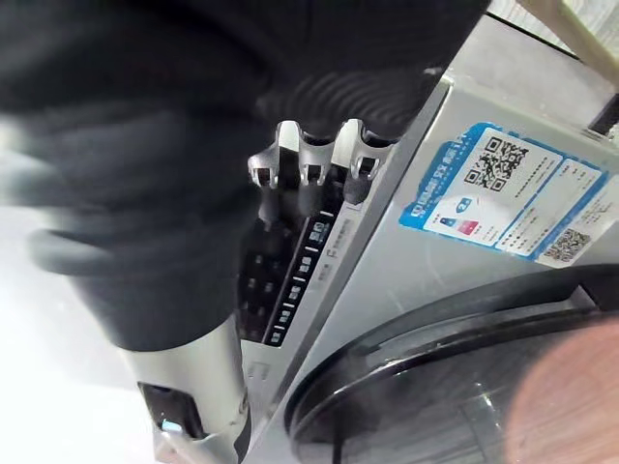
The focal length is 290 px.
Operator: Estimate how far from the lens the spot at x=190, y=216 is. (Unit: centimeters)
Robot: 6.3 cm
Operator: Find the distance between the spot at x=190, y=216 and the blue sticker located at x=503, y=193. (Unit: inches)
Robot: 6.9 in
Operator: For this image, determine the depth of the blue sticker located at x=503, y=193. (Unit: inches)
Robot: 6.5 in
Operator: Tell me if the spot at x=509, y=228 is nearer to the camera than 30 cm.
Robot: yep
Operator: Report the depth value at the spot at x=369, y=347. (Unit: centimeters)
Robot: 24.3 cm
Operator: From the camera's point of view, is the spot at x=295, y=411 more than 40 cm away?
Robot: nope
